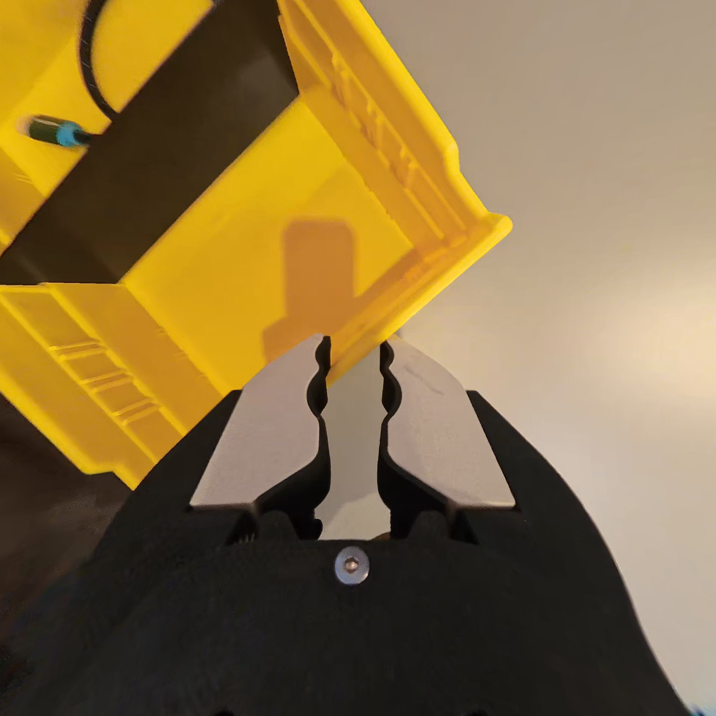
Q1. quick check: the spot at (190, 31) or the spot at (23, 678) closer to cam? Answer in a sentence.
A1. Weighing the spot at (190, 31) against the spot at (23, 678) for camera distance, the nearer is the spot at (190, 31).

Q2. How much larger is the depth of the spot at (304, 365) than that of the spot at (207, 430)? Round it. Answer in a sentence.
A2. The spot at (304, 365) is farther from the camera than the spot at (207, 430) by 3 centimetres.

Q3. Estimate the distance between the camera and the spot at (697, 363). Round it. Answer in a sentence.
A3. The distance from the camera to the spot at (697, 363) is 21 centimetres.

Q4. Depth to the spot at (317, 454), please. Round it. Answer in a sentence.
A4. In camera coordinates, the spot at (317, 454) has a depth of 7 centimetres.

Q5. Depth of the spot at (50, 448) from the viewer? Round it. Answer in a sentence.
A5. The spot at (50, 448) is at a depth of 23 centimetres.

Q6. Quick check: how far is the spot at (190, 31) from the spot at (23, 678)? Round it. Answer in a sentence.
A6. The actual distance between the spot at (190, 31) and the spot at (23, 678) is close to 40 centimetres.

